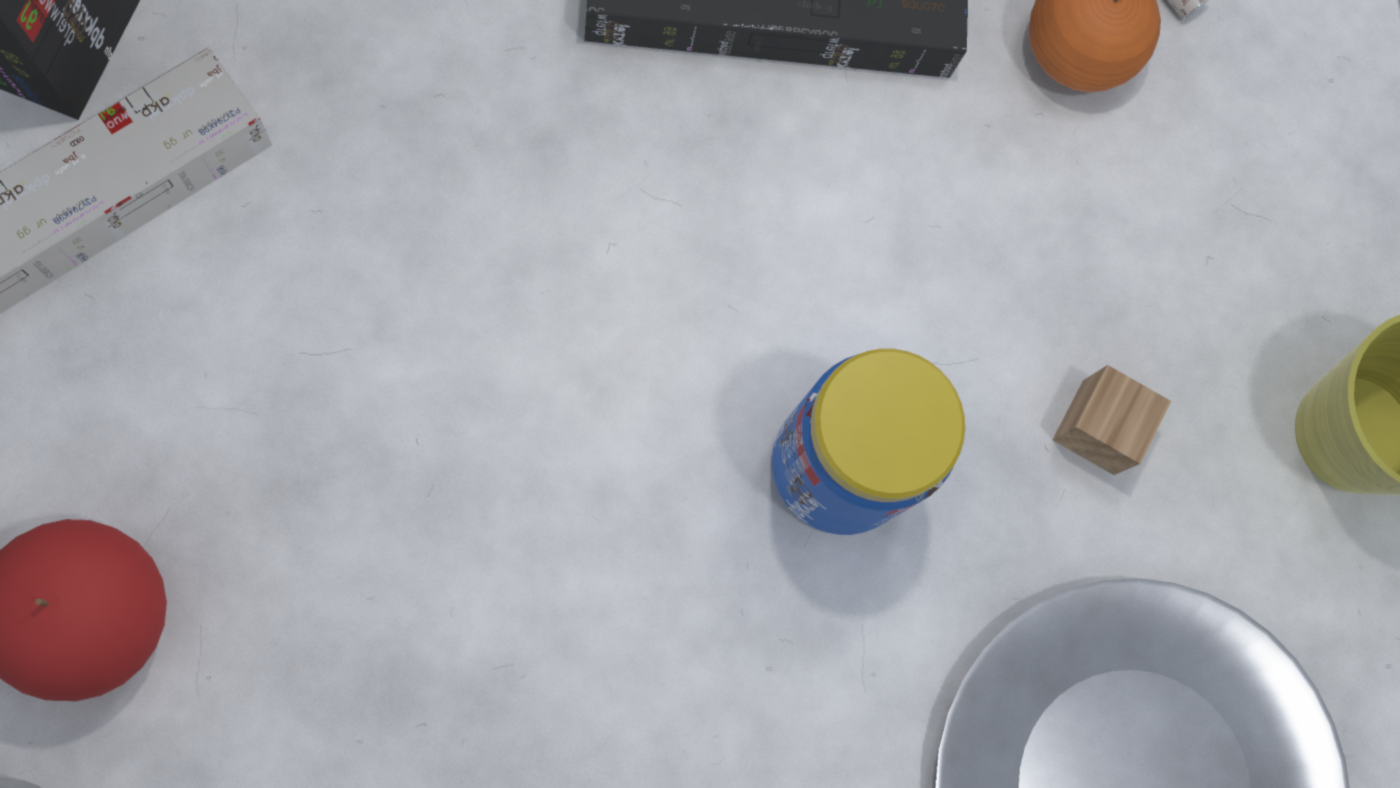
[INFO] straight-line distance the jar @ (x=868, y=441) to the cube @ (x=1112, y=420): 6.3 inches
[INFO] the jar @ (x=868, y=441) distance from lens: 25.9 inches
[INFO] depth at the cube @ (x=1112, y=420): 29.6 inches
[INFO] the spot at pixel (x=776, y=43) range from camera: 31.2 inches
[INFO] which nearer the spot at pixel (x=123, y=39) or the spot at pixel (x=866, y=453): the spot at pixel (x=866, y=453)
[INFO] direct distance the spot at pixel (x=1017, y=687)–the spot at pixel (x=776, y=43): 13.4 inches
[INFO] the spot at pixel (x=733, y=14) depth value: 30.6 inches
